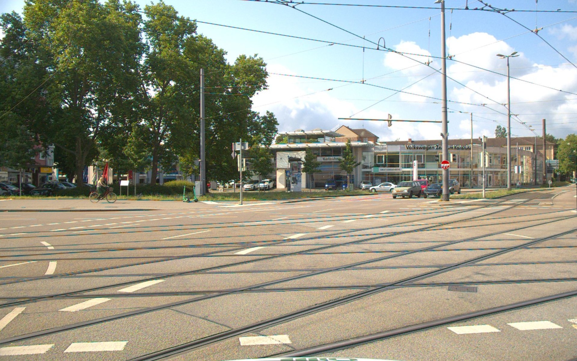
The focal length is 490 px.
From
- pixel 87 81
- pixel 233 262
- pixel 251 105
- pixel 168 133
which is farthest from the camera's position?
pixel 251 105

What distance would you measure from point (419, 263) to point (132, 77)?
139 feet

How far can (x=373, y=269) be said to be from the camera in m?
8.28

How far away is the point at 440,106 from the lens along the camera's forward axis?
113 ft

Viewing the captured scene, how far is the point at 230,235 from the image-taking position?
14.1 m

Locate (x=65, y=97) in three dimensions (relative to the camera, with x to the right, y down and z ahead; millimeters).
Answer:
(-20354, -6873, 43438)

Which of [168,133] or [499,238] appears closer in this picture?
[499,238]

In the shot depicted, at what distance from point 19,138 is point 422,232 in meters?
40.6

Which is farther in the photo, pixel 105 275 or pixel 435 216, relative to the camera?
pixel 435 216

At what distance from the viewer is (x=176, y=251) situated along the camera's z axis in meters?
11.0

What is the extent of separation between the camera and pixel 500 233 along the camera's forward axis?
44.6ft

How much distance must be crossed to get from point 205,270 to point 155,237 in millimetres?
5996

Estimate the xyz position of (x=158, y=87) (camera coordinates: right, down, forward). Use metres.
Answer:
(-14.34, -9.13, 51.55)

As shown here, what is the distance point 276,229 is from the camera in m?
15.7

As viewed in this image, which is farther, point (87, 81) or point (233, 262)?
point (87, 81)

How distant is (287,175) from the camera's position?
70.4m

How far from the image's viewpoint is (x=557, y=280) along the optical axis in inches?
289

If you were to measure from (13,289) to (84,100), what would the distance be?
140ft

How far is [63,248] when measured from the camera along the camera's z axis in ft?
39.3

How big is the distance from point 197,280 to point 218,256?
7.30ft

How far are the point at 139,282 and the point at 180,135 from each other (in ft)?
152

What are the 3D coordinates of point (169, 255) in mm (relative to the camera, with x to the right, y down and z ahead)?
(-2656, 1600, 10408)

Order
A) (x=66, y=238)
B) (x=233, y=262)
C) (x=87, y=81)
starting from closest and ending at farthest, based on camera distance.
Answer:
1. (x=233, y=262)
2. (x=66, y=238)
3. (x=87, y=81)
